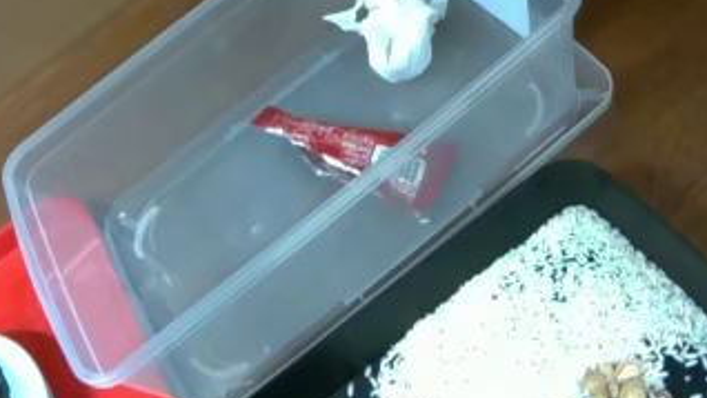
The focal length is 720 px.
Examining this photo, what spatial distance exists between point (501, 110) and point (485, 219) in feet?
0.202

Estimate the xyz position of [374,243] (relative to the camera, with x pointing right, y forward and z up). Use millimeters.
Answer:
(12, 403, -24)

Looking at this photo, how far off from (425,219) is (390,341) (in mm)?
71

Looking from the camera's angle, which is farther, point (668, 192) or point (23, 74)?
point (23, 74)

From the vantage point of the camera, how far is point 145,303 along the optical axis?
473 millimetres

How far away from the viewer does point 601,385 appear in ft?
1.179

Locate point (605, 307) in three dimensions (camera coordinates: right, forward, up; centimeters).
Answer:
(13.0, 37.7, -5.5)

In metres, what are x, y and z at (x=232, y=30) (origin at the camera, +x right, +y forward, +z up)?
(-0.079, 0.465, 0.111)

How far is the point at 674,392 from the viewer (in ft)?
1.142

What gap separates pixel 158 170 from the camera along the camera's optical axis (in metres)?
0.511

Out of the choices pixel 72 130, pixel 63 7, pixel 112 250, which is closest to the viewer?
pixel 72 130

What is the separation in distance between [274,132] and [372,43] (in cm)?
8.8

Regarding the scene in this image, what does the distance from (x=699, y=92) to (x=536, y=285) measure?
5.98 inches

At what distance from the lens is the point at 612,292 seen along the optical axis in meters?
0.379

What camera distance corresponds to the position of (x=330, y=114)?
496mm

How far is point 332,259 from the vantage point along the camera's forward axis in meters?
0.385

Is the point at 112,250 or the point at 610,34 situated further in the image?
the point at 112,250

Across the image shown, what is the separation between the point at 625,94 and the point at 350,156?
0.173 meters

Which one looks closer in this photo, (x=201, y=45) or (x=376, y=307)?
(x=376, y=307)

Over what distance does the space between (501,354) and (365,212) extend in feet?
0.343

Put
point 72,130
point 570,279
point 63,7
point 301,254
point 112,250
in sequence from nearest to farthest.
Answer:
1. point 301,254
2. point 570,279
3. point 72,130
4. point 112,250
5. point 63,7

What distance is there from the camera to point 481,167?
1.357 feet

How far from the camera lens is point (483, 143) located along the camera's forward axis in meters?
0.393
